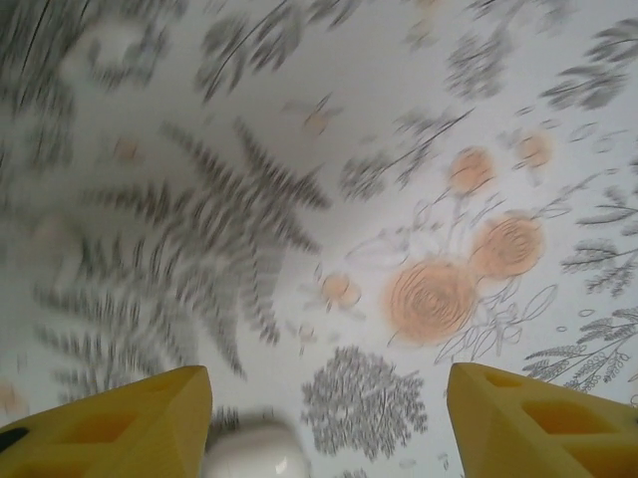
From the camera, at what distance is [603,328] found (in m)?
0.180

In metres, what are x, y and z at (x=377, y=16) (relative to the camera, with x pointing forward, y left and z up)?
(0.143, -0.020, 0.083)

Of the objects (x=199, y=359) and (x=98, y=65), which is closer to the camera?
(x=98, y=65)

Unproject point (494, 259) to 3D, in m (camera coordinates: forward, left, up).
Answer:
(0.168, -0.075, -0.009)

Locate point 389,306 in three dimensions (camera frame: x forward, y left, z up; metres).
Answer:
(0.171, -0.029, -0.029)

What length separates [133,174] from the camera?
0.151m

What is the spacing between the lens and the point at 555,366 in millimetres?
183

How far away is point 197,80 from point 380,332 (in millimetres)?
128

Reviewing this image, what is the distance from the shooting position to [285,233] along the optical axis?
0.160 metres

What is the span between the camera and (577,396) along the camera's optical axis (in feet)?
0.229

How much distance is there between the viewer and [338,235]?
0.531 ft

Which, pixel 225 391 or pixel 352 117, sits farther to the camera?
pixel 225 391

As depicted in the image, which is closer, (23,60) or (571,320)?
(23,60)

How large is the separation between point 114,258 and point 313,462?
13.3 cm

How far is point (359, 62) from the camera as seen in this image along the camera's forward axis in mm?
146

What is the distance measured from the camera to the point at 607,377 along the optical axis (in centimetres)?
18.6

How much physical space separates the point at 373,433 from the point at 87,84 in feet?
0.633

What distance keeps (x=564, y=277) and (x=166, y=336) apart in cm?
17.8

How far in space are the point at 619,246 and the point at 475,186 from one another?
0.242ft

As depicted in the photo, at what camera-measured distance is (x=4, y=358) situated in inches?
6.53

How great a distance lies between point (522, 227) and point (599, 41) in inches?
3.03
